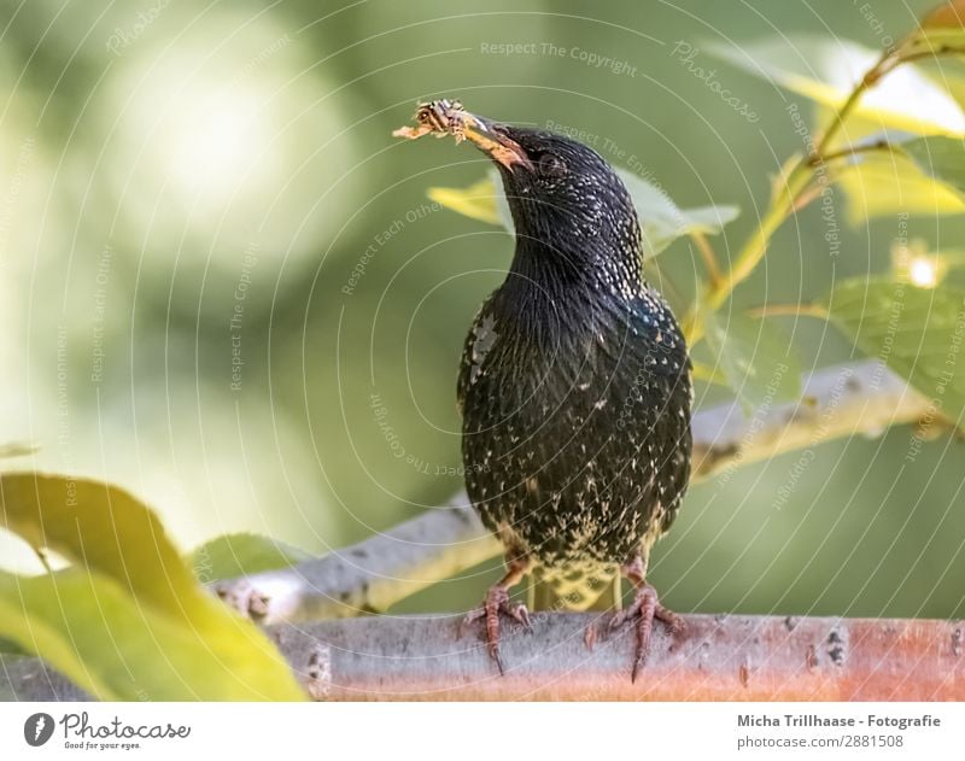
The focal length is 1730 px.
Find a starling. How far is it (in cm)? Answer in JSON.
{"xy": [571, 386], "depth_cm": 49.1}
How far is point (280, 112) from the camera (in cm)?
56.0
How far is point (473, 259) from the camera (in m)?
0.55
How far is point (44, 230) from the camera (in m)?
0.53
